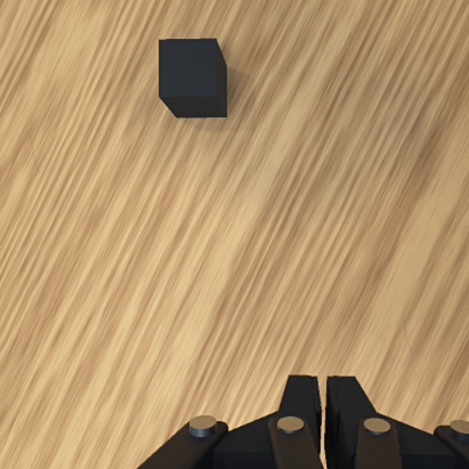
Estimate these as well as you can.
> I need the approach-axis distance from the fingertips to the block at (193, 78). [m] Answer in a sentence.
In the pointing direction, the distance still to close between the jaws and the block at (193, 78) is 0.10 m.
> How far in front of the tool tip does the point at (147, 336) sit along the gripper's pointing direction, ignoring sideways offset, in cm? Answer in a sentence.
Projected onto the approach axis, the distance from the fingertips to the point at (147, 336) comes to 10 cm.
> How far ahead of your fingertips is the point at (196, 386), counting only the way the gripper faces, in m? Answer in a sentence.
The remaining forward travel before the fingers are even with the point at (196, 386) is 0.10 m.
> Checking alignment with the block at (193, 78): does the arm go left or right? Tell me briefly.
Measured against the claw, the block at (193, 78) lies left.
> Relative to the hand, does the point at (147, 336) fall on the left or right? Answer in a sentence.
Relative to the gripper, the point at (147, 336) is on the left.
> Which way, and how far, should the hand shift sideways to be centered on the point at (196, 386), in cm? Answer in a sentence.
The left-right offset of the point at (196, 386) with respect to the end effector is 5 cm left.
